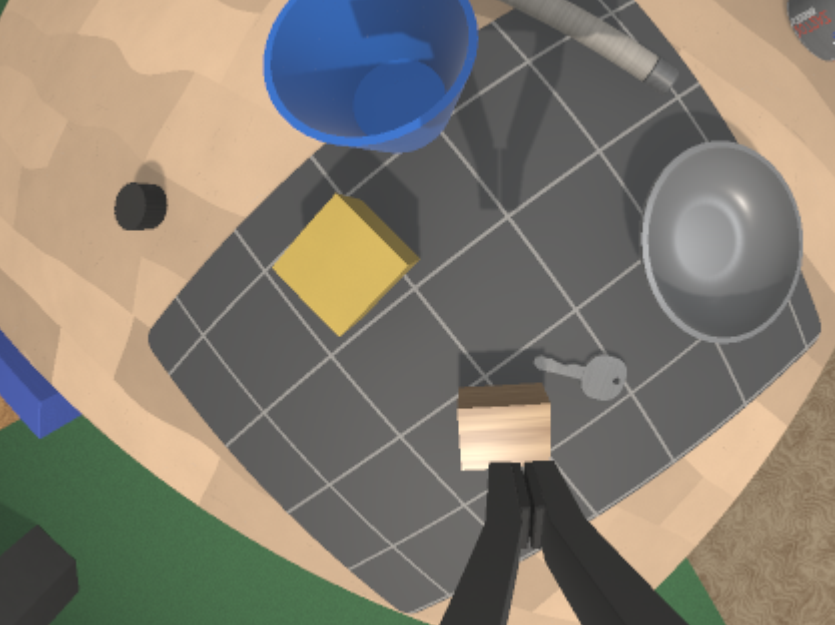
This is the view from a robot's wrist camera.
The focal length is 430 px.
Please report the left/right offset of the marker from the gripper. Use a full sentence.
The left-right offset of the marker with respect to the end effector is 1.4 inches to the right.
Determine the left-right offset of the cap from the fingertips. Use a full sentence.
The left/right gap between the gripper fingers and the cap measures 7.7 inches to the left.
Does the key appear on the left or right relative to the tool tip? Use a full sentence.
To line up with the key, the gripper must shift right.
